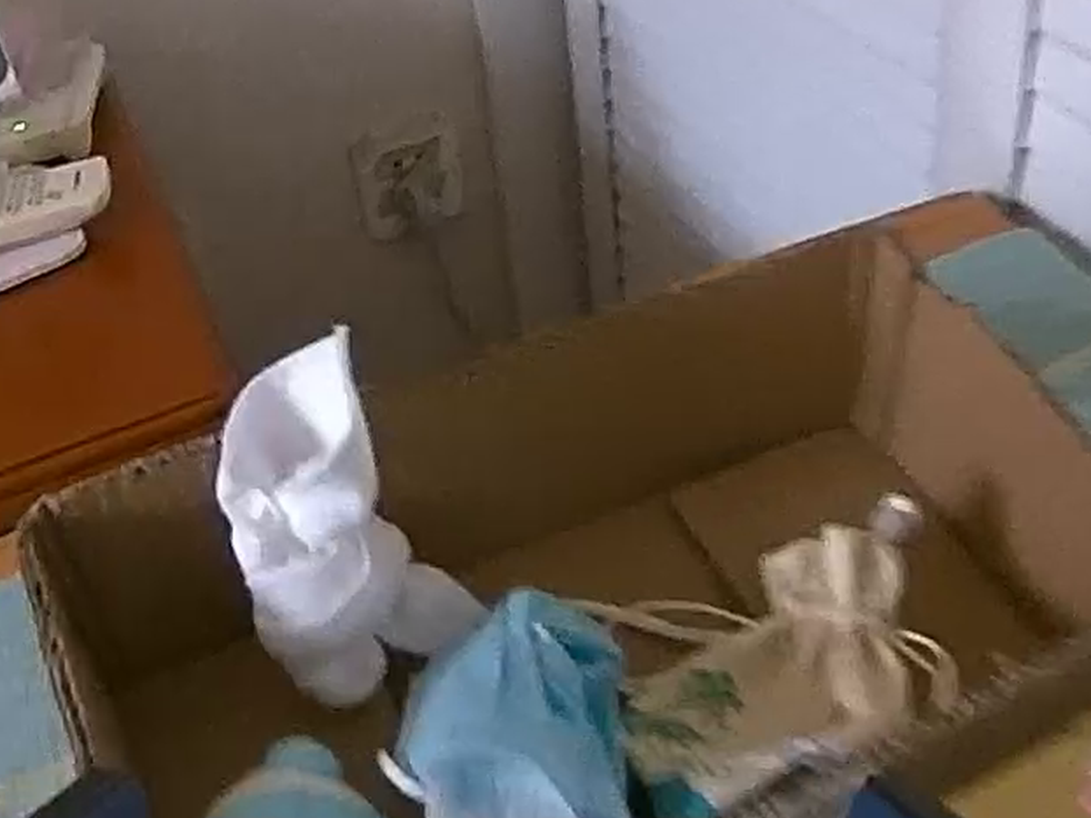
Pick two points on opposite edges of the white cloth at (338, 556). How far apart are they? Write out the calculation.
Actual span ≈ 7.1 cm
Edge pixels: (251, 378), (386, 655)
Apparent span = √((386 - 251)² + (655 - 378)²) = 308 px
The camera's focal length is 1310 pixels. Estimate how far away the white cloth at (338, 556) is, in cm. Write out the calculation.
Distance from the camera = focal length · actual span / apparent span = 1310 · 7.1 / 308 = 30.2 cm
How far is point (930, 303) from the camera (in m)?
0.318
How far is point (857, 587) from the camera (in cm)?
28.2
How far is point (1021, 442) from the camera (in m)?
0.295
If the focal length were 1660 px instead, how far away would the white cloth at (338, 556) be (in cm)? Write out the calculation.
Distance from the camera = focal length · actual span / apparent span = 1660 · 7.1 / 308 = 38.3 cm
